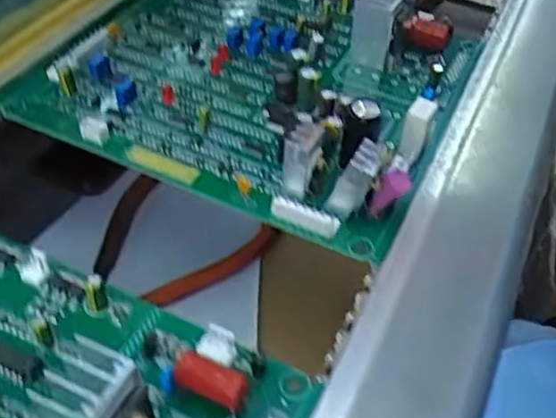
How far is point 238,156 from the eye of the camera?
293 millimetres

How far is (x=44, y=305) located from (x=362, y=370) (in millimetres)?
110

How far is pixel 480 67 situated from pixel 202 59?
0.143 meters

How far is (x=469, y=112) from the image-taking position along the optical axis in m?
0.316

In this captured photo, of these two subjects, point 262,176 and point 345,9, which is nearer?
point 262,176

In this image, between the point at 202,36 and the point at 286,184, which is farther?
the point at 202,36

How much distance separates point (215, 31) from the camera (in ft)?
1.187

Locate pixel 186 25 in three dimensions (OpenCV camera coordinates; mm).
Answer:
(-50, -99, 365)

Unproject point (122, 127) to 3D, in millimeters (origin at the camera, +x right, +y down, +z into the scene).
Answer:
(-69, -37, 305)

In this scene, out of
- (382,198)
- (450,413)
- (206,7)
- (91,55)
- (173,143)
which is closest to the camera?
(450,413)

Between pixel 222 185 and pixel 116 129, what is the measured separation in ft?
0.194

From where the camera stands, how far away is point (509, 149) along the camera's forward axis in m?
0.302

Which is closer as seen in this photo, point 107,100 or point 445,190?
point 445,190

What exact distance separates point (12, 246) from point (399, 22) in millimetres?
204

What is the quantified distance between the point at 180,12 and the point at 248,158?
13.1 cm

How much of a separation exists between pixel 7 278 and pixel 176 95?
120 mm

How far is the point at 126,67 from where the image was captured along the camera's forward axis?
0.333m

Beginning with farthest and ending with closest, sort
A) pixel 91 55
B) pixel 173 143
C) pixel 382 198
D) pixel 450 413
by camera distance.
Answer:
pixel 91 55 > pixel 173 143 > pixel 382 198 > pixel 450 413

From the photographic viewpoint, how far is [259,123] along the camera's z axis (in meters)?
0.309

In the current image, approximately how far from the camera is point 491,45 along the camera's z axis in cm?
36.6

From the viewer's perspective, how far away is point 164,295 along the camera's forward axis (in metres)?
0.360

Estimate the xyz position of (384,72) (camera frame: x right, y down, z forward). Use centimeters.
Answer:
(5.5, -7.0, 34.3)

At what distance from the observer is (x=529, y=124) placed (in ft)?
1.018
